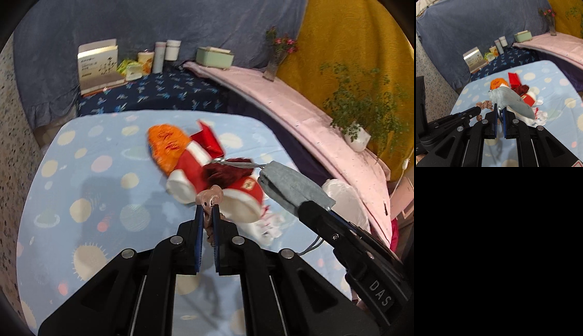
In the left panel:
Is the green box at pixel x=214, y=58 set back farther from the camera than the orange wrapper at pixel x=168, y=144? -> Yes.
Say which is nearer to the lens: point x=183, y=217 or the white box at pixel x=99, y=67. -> Point x=183, y=217.
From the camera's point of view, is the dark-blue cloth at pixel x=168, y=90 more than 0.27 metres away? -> Yes.
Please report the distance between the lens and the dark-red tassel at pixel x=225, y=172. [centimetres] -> About 24.1 centimetres.
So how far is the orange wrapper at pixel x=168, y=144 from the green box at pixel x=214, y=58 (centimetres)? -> About 72.0 centimetres.
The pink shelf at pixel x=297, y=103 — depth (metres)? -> About 0.750 metres.
